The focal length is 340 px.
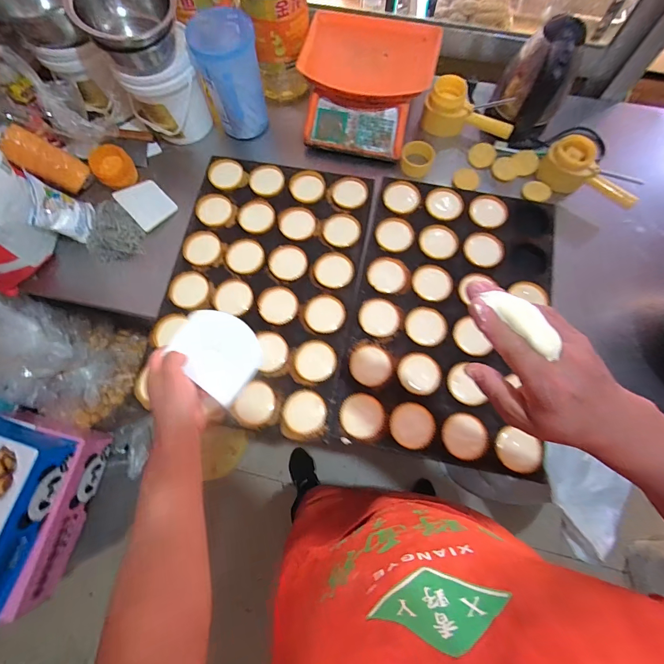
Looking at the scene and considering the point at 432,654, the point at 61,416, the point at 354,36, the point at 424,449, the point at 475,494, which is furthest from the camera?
the point at 475,494

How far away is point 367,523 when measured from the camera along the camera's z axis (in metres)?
0.458

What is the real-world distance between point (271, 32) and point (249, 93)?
132 millimetres

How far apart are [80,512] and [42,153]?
862 mm

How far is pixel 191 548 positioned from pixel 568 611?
0.330m

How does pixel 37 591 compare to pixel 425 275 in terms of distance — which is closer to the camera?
pixel 425 275

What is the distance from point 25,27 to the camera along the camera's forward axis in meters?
0.690

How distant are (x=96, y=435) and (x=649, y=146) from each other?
1839mm

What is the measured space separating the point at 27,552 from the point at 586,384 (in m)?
1.127

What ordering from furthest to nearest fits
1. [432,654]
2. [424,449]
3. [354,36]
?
[354,36]
[424,449]
[432,654]

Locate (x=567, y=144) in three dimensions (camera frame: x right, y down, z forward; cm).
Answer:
(52.4, -41.9, 75.9)

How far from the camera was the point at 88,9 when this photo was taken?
0.627 m

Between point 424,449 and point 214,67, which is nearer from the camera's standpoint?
point 424,449

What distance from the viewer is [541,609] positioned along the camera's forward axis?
24.4 centimetres

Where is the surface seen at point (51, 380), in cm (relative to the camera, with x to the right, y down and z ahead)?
(-73.2, 12.8, 89.0)

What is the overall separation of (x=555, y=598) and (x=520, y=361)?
0.581 ft

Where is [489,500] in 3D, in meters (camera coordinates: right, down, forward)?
(0.595, 0.636, 1.284)

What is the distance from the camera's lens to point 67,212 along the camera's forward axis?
72.3cm

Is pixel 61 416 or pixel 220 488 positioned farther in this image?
pixel 220 488

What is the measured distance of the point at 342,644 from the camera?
0.250 meters

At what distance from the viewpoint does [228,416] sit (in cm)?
62.3

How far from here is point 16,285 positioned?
73.9 cm

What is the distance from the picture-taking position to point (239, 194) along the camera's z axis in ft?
2.571
